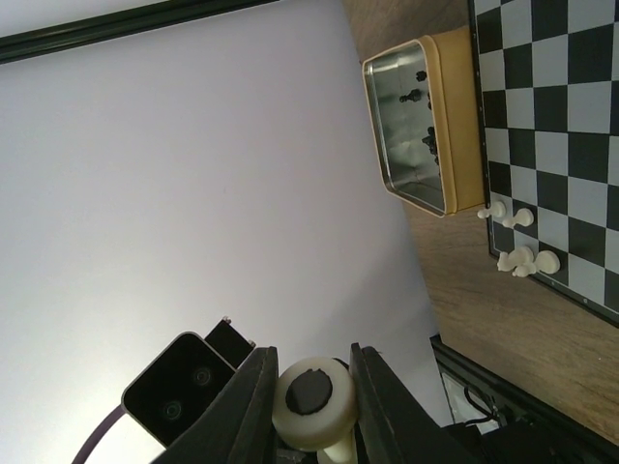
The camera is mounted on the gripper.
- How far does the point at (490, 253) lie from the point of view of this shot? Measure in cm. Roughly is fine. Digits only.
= 41
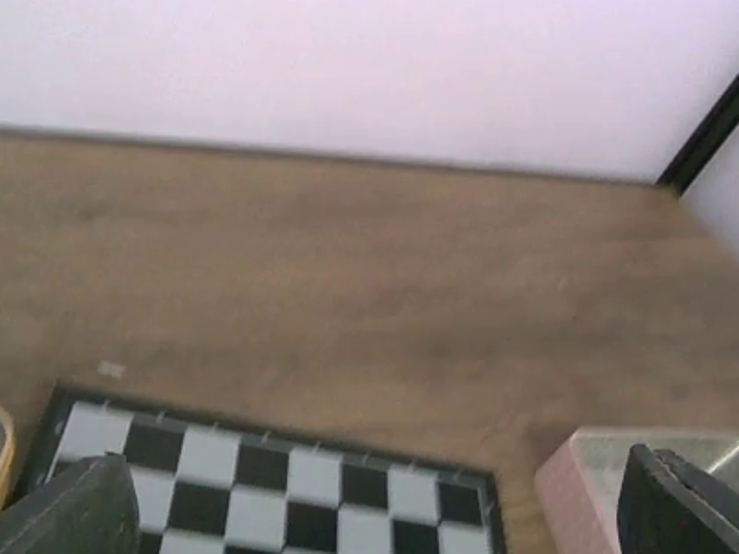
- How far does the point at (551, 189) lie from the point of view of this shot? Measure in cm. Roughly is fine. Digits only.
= 82
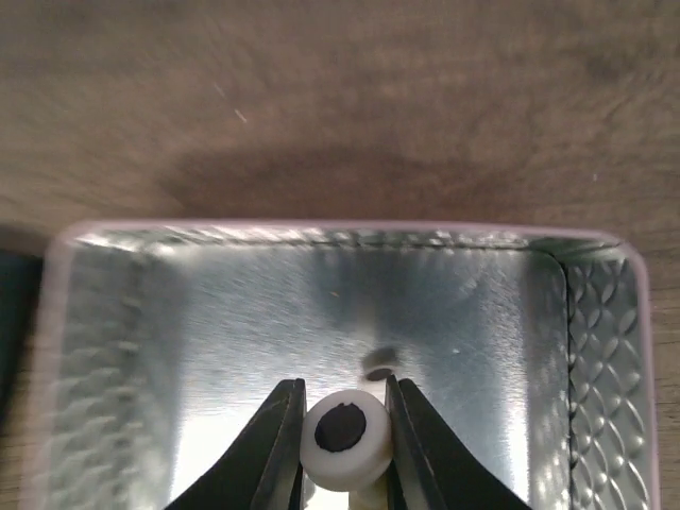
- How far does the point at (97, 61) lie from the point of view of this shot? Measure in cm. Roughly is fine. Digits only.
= 19
